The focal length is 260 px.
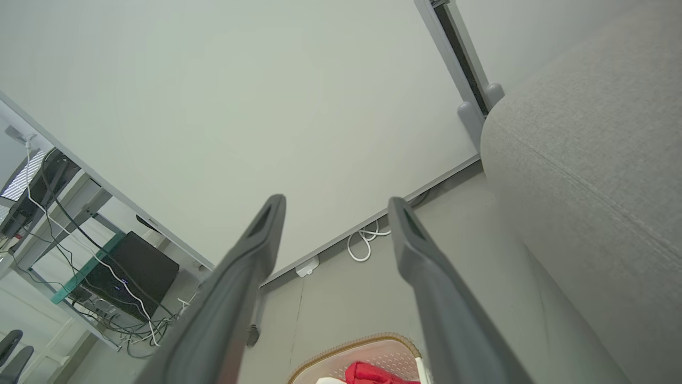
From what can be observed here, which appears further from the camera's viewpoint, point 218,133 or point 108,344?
point 108,344

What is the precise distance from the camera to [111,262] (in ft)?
5.054

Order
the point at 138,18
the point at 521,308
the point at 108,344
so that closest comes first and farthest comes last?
the point at 521,308
the point at 138,18
the point at 108,344

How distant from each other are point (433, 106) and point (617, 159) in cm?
51.1

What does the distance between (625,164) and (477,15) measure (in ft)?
1.764

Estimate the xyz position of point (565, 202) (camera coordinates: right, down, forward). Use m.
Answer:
(0.224, 0.013, 0.248)

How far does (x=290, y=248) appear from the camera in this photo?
912mm

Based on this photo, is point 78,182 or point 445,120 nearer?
point 445,120

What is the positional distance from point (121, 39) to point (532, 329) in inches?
41.37

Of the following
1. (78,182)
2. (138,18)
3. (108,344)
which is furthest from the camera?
(108,344)

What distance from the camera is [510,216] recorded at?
43.0 centimetres

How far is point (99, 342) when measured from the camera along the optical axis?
6.285ft

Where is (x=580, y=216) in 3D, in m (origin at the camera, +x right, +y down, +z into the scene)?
(0.224, 0.024, 0.230)

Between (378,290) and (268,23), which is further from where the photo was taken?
(378,290)

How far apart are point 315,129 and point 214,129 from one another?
0.270 meters

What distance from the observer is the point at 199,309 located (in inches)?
2.41

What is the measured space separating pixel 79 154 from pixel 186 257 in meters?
1.722

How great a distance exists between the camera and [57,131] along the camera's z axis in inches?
26.63

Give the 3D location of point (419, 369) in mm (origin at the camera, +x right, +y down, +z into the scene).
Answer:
(115, 254, 359)

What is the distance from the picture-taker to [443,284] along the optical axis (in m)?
0.067

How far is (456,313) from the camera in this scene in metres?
0.060

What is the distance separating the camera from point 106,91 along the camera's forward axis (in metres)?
0.634

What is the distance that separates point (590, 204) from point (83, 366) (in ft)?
9.563
